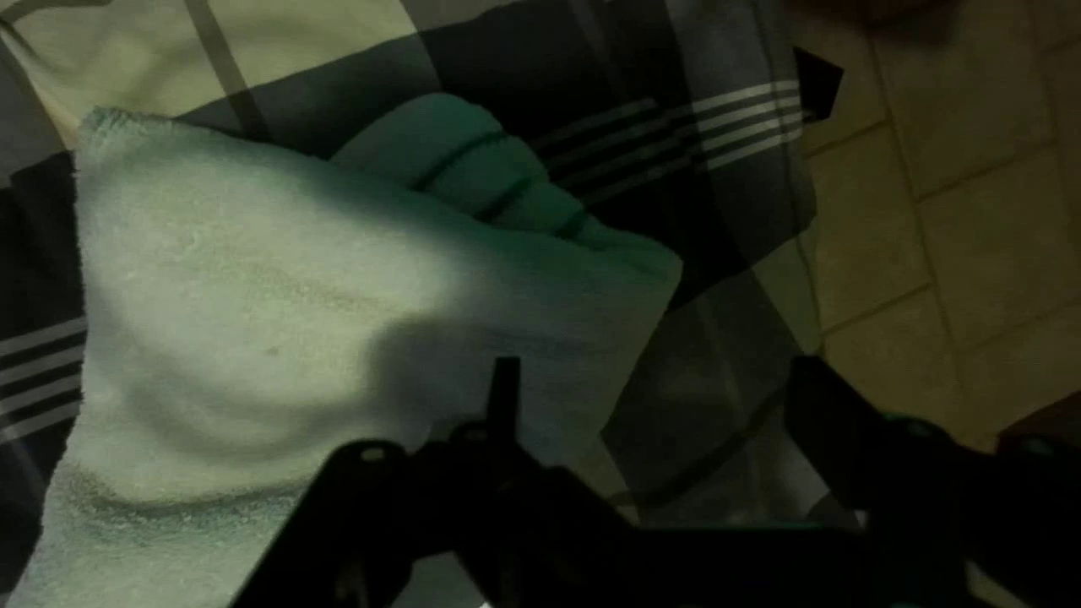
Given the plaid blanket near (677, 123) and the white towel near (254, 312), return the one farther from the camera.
The plaid blanket.
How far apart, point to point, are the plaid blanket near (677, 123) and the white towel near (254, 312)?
229 millimeters.
